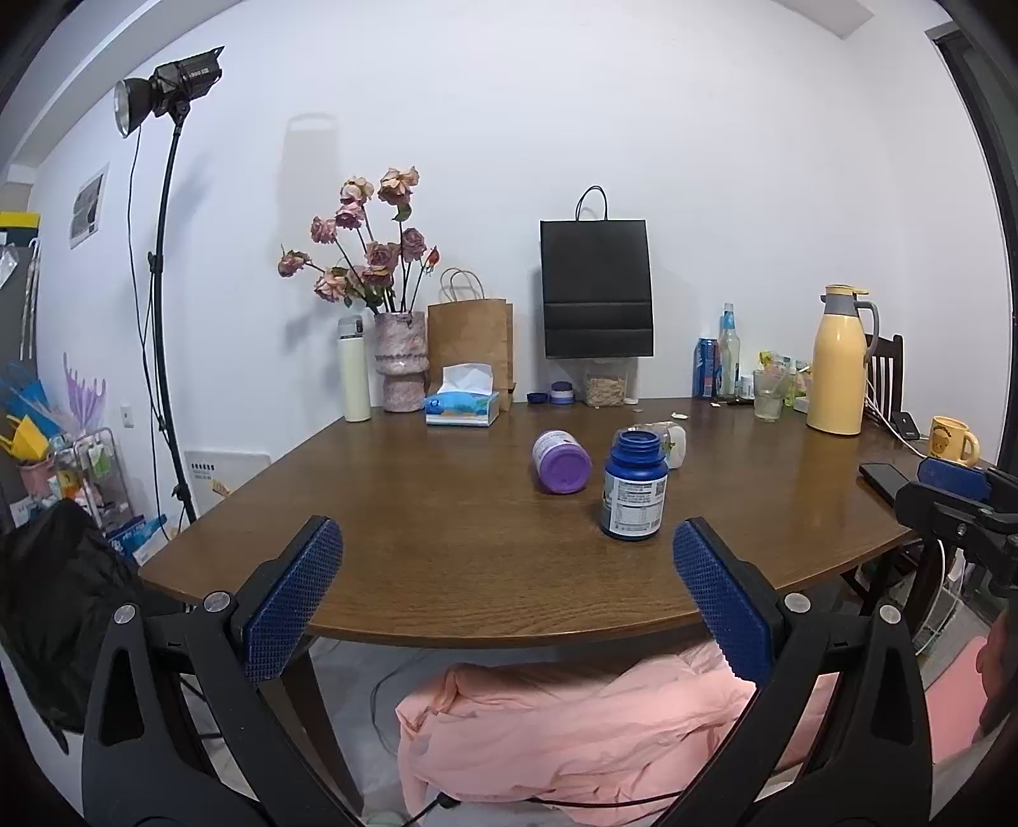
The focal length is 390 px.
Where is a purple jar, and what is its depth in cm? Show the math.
Position in the image: (560, 457)
Endpoints: (536, 468), (586, 454)
Size in pixels = √((586 - 536)² + (468 - 454)²) = 52 px
Actual size ≈ 6.2 cm
Distance from the camera = focal length · actual size / size in pixels = 390 · 6.2 / 52 = 46.5 cm
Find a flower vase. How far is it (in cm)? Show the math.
Position in the image: (401, 343)
Endpoints: (376, 363), (427, 361)
Size in pixels = √((427 - 376)² + (363 - 361)²) = 51 px
Actual size ≈ 12.3 cm
Distance from the camera = focal length · actual size / size in pixels = 390 · 12.3 / 51 = 94.1 cm
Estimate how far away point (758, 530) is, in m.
0.340
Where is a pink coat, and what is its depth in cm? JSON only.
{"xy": [549, 730], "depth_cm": 21.4}
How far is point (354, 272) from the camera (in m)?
0.841
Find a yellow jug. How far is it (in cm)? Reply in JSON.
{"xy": [843, 363], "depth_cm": 57.7}
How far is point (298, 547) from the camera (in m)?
0.085
